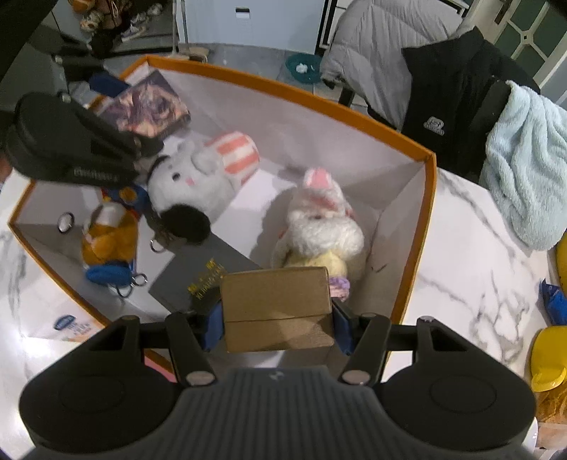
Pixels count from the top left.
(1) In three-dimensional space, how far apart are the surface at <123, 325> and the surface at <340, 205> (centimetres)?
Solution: Roughly 17cm
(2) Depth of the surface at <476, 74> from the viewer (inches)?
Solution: Roughly 14in
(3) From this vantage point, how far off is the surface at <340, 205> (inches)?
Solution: Roughly 8in
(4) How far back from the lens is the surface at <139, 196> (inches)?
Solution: Roughly 8in
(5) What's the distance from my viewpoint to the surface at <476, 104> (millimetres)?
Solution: Roughly 399mm
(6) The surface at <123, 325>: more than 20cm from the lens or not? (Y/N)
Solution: N
